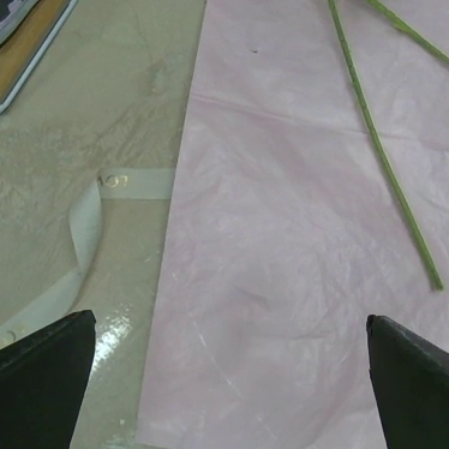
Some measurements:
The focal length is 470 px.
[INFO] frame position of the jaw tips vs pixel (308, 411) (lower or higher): higher
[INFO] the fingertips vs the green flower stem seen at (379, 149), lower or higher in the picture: lower
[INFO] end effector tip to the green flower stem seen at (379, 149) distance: 28.5 centimeters
